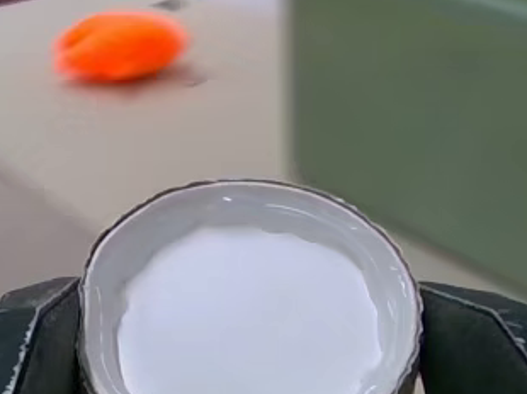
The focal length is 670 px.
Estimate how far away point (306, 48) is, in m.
0.375
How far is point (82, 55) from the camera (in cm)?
56.1
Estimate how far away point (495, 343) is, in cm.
7.6
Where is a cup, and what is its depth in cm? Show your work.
Location: (254, 311)
Edge pixels: (84, 380), (412, 390)
Span in pixels = √((412 − 84)² + (390 − 380)²) = 328 px
True span ≈ 4.5 cm
Distance from the camera = focal length × true span / span in pixels = 670 × 4.5 / 328 = 9.2 cm
